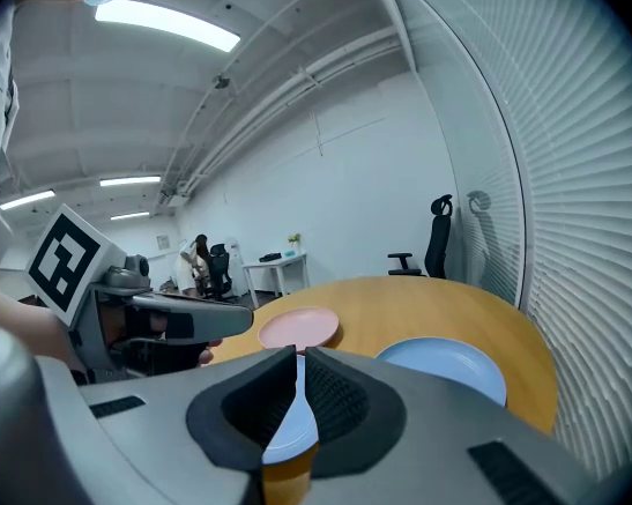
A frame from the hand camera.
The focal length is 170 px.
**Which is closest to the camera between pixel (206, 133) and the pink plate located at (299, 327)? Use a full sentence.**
Between pixel (206, 133) and the pink plate located at (299, 327), the one more in the foreground is the pink plate located at (299, 327).

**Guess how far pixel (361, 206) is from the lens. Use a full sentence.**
Looking through the camera, pixel (361, 206) is about 212 centimeters away.

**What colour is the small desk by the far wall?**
white

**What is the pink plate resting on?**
a round wooden table

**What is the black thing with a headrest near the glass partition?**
an office chair

